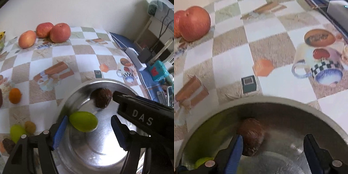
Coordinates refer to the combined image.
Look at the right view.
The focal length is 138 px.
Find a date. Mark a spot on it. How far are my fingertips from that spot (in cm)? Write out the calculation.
Where the fingertips would meet: pixel (273, 140), depth ≈ 12.9 cm
Date: pixel (250, 138), depth ≈ 14.7 cm
Ahead = object depth - fingertip depth = 14.7 - 12.9 = 1.8 cm
Right of the fingertips ≈ -2.4 cm
Down from the fingertips ≈ 0.4 cm
Straight-line distance = sqrt(ahead^2 + right^2 + down^2) = sqrt(1.8^2 + (-2.4)^2 + 0.4^2) = 3.0 cm
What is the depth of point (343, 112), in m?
0.164
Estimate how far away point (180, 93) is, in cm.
20.4
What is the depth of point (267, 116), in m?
0.161
